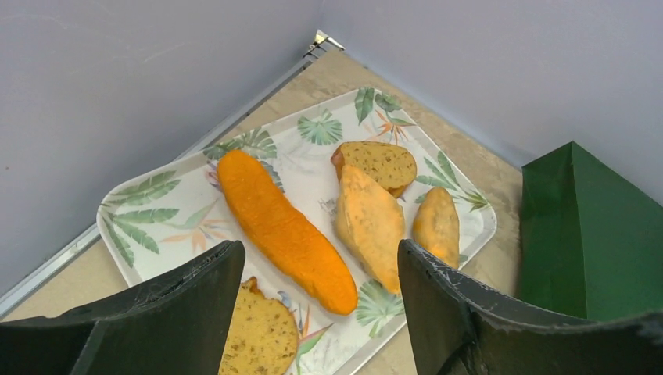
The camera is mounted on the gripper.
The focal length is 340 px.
> Is the target, the floral tray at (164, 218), left or right of where the fingers are?
left
> Is the target, the thin silver strip at (84, 241), left or right of where the fingers are?
left
> Is the target, the brown slice at (383, 159), left or right of where the fingers are?
right
